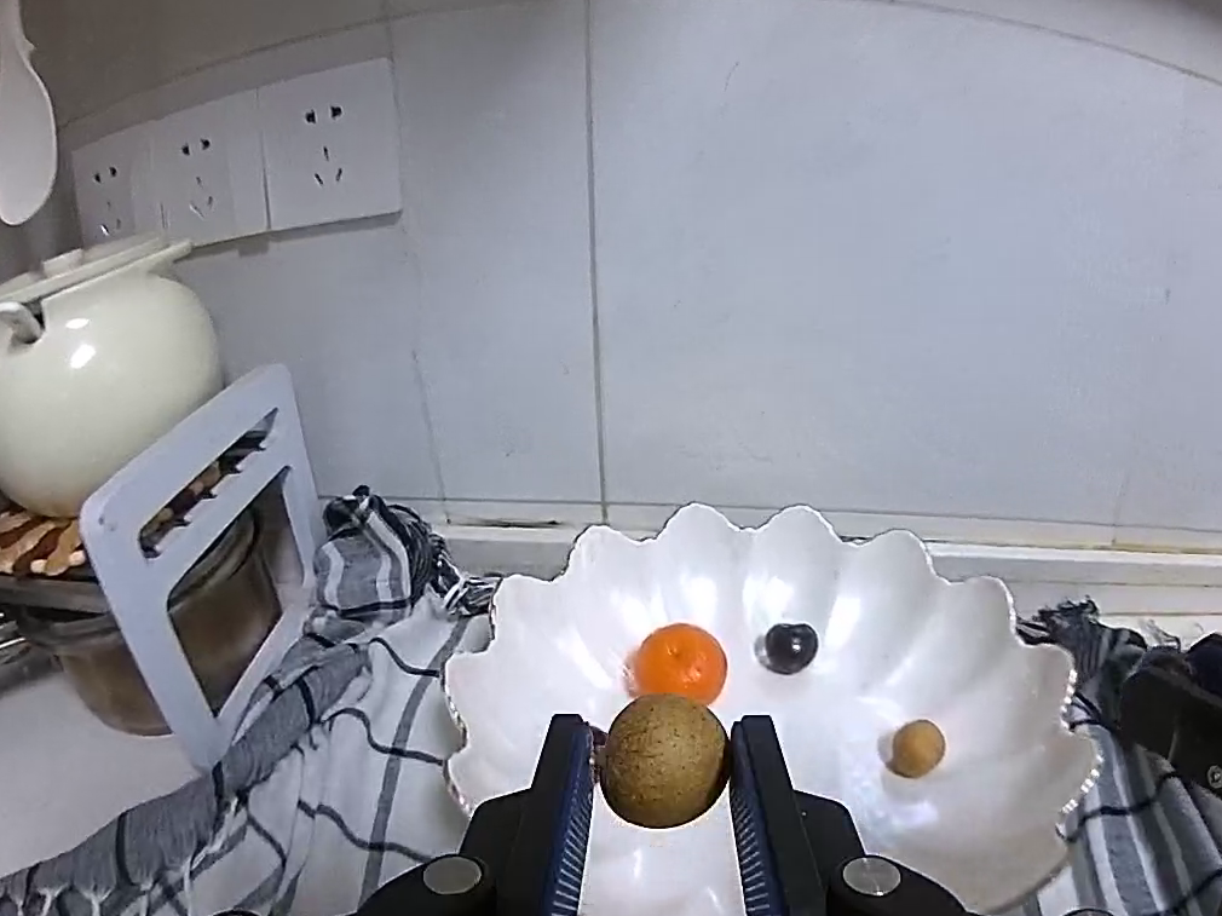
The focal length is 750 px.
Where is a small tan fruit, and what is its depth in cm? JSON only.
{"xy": [914, 748], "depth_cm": 32.6}
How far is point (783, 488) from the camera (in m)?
0.438
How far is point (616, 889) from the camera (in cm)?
27.1
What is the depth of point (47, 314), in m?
0.249
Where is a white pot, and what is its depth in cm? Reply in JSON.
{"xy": [88, 385], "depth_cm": 27.2}
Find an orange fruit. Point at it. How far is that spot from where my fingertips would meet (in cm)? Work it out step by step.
Where the fingertips would meet: at (657, 738), depth ≈ 13.1 cm
Orange fruit: at (684, 660), depth ≈ 35.8 cm
Ahead = object depth - fingertip depth = 35.8 - 13.1 = 22.7 cm
Right of the fingertips ≈ 1.3 cm
Down from the fingertips ≈ 2.1 cm
Distance = √(ahead² + right² + down²) = √(22.7² + 1.3² + 2.1²) = 22.8 cm
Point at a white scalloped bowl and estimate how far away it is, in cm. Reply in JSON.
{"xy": [984, 621], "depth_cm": 36.1}
